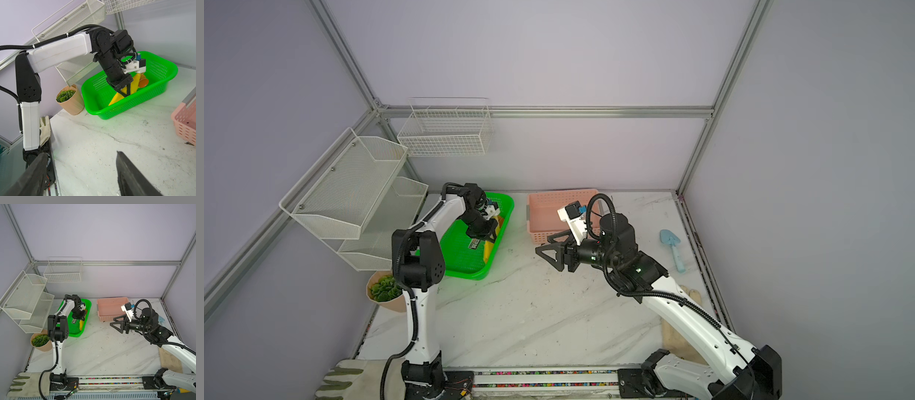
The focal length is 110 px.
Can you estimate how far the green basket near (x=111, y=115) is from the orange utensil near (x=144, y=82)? 198 mm
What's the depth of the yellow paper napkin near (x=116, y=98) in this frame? 480 mm
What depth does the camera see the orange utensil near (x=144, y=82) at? 525 mm
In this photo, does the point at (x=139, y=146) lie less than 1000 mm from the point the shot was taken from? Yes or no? yes
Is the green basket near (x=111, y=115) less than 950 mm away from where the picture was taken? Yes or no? yes
